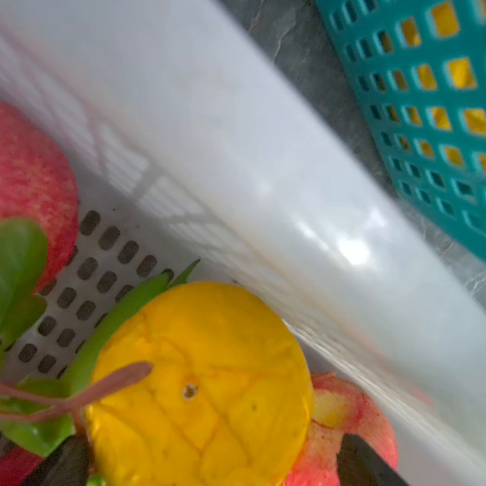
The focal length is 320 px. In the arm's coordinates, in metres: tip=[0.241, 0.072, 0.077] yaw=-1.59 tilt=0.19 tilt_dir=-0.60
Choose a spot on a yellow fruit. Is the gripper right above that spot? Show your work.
Yellow fruit: at (201, 405)
Where the gripper would land: (209, 453)
Error right in the image ≈ -0.002 m
Error up in the image ≈ 0.022 m
Image right, in the arm's axes = (cos(yaw), sin(yaw)) = (cos(-1.59), sin(-1.59)) = (-0.019, -1.000)
Image up, in the arm's axes = (-sin(yaw), cos(yaw)) = (1.000, -0.019)
Move = error right · image right + error up · image up = -0.002 · (-0.019, -1.000) + 0.022 · (1.000, -0.019) = (0.022, 0.002) m
Goal = tip + move = (0.241, 0.072) + (0.022, 0.002) = (0.263, 0.074) m
Distance to move = √(0.022² + 0.002²) = 0.022 m
Lined up (within 0.02 m)? 0.022 ≥ 0.02, so no
